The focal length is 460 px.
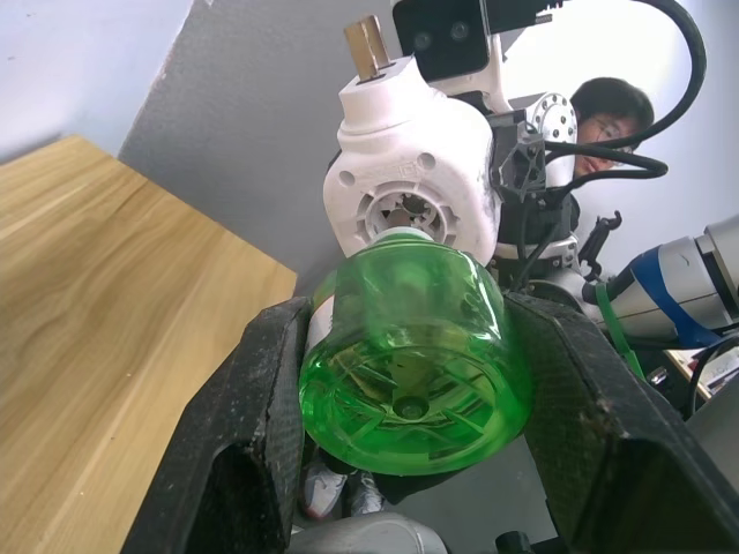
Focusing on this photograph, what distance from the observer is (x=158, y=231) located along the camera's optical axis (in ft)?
1.569

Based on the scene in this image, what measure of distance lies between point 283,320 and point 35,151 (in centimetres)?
50.3

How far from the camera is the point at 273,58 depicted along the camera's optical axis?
675 mm

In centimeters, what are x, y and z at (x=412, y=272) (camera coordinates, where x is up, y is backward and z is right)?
(0.0, -8.7, 0.9)

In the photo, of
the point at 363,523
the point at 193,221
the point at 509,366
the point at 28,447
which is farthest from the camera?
the point at 193,221

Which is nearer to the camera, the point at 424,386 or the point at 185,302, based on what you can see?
the point at 424,386

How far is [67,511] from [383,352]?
270 mm

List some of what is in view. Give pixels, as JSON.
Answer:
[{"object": "person", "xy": [606, 110]}]

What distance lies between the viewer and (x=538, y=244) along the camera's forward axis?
0.274 m

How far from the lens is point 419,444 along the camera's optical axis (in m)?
0.090

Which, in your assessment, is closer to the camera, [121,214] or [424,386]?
[424,386]

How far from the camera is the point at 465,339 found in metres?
0.074

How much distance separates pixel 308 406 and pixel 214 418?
2.5 cm

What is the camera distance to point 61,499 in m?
0.253

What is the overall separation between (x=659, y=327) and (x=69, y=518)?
1.218ft

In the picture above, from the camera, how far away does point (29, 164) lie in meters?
0.434

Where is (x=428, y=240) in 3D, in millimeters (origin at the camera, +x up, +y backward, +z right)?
(7, -99, 13)

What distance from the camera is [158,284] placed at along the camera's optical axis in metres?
0.419
